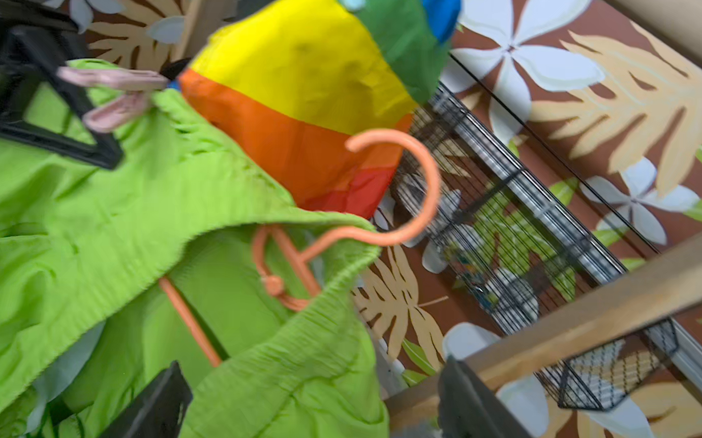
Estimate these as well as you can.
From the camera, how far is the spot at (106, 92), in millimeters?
182 millimeters
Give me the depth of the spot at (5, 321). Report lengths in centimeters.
20.3 centimeters
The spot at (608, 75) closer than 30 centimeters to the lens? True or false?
False
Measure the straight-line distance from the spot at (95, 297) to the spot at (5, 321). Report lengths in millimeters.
81 millimeters
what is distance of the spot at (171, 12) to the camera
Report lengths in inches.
24.3 inches
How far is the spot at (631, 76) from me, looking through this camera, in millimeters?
463 millimeters
